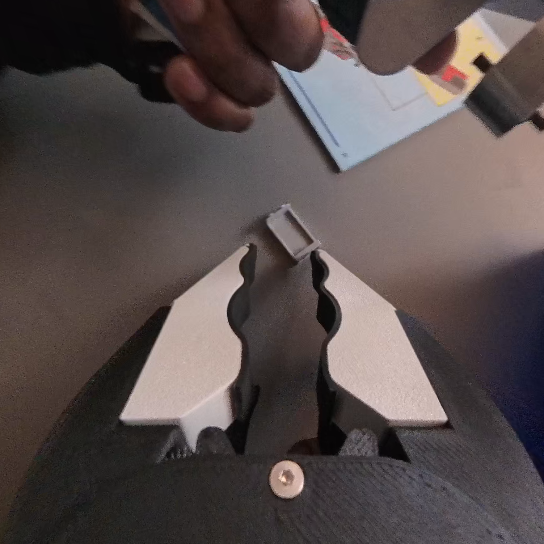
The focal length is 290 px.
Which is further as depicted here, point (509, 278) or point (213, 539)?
point (509, 278)

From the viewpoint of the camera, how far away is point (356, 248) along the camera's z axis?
15.9cm

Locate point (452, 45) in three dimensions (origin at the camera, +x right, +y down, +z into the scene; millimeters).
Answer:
(68, -85, 109)

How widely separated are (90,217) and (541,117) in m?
0.21

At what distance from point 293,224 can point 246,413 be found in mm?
102

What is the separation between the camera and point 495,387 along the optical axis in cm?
13.9

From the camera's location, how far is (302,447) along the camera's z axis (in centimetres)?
14.2

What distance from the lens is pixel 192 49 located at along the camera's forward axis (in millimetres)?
106

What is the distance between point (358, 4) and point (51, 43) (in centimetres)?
12.7

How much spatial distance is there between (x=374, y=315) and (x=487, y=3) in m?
0.12

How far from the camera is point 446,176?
16.2cm

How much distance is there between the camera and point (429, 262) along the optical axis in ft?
0.51

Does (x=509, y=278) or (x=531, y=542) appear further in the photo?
(x=509, y=278)

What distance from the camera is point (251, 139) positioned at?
17.8 centimetres

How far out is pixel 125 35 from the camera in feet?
0.38

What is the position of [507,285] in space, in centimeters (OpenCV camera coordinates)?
(12.5, 0.8, 14.8)

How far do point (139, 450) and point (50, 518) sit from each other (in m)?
0.01

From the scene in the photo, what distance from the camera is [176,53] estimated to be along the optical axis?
0.11m

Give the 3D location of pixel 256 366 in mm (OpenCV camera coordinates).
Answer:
(-8, 51, 153)

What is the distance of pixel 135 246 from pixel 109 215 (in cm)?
2.5
